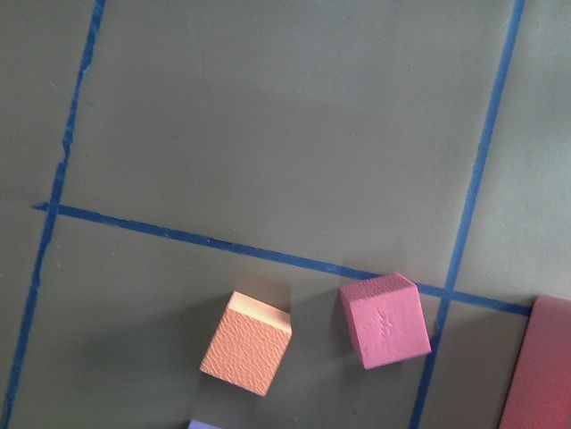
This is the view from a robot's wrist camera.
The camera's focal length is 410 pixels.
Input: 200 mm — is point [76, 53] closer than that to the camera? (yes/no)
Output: no
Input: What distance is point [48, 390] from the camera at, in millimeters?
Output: around 407 mm
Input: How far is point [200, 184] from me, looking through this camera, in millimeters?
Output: around 404 mm
